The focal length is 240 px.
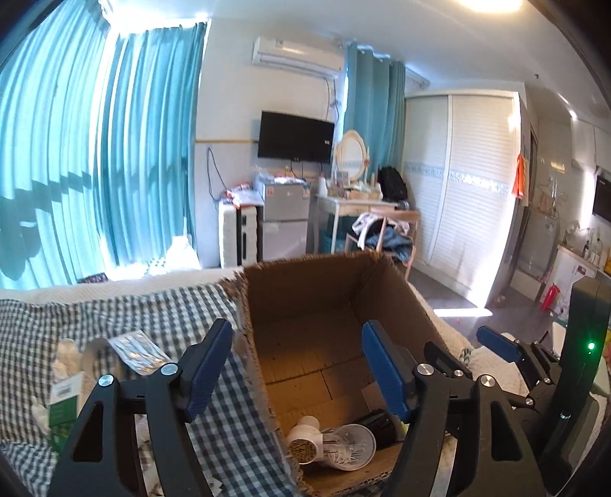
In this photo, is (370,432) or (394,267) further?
(394,267)

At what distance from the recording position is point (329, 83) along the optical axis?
184.7cm

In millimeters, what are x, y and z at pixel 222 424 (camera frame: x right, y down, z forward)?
(-104, 230, 265)

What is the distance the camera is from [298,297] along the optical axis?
1.160 ft

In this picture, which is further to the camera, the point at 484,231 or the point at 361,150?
the point at 361,150

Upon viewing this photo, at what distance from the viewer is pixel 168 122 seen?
60.31 inches

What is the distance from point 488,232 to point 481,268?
35.1 cm

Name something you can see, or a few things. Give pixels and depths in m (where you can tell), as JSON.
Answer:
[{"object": "white plug adapter", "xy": [304, 445], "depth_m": 0.197}, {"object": "open cardboard box", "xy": [306, 302], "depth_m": 0.372}, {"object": "green-white carton", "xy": [65, 401]}, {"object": "clear round tub", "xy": [351, 445]}, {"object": "checked cloth", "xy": [126, 306], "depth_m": 0.374}, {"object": "foil blister pack", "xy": [139, 352], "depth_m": 0.274}]

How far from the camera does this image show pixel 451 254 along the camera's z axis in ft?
6.70

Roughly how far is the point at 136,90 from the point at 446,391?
7.931 feet

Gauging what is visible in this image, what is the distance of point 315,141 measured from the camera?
2.00 meters

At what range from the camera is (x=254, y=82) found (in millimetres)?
1612

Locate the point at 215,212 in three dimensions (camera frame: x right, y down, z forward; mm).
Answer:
(-713, -441, 1974)

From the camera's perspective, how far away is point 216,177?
186.3 centimetres

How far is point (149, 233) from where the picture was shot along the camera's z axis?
6.078 feet

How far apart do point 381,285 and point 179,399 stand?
1.125 feet

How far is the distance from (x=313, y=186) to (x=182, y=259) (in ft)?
4.52

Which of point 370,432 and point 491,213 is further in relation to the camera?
point 491,213
